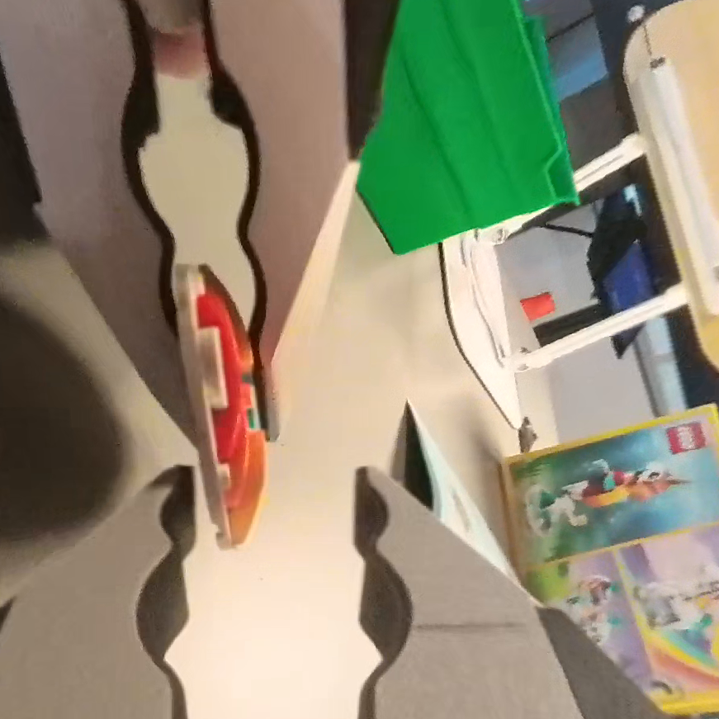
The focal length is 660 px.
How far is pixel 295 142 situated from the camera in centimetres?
14.8

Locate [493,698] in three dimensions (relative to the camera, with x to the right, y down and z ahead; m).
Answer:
(0.016, 0.041, 0.075)

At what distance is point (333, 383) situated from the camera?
30.3cm

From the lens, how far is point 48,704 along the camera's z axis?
0.220 ft

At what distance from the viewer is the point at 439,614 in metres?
0.089

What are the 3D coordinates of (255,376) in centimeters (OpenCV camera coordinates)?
(-2.5, 0.5, 15.6)

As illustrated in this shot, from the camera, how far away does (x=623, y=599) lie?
0.428 meters

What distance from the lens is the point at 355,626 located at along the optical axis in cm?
24.4

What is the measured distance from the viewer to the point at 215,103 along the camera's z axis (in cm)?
17.0

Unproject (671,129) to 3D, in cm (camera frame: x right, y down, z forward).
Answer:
(21.5, -14.9, 56.8)

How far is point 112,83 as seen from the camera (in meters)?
0.140

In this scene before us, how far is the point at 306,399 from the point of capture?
10.76 inches
